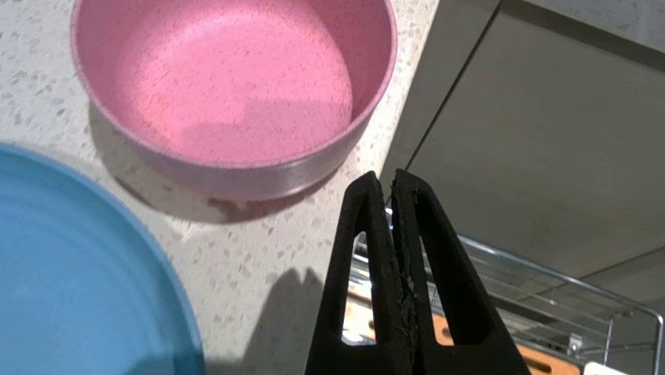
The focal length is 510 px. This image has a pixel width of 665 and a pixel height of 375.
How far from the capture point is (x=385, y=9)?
0.20 m

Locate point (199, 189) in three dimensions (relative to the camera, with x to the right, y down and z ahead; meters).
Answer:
(-0.051, 0.001, 0.200)

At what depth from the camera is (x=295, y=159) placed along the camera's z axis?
0.18 m

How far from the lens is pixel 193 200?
22.6cm

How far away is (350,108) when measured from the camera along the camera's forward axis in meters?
0.24

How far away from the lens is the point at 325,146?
0.18 meters

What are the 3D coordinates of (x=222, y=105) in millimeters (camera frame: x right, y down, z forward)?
(-50, -37, 237)

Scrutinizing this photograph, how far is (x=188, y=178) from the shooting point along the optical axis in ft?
0.62

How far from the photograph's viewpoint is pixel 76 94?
0.814 ft

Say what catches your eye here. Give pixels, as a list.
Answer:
- pink bowl [235,53]
- pull-out dish rack [552,304]

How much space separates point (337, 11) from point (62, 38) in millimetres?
138

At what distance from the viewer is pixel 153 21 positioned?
23.4 centimetres
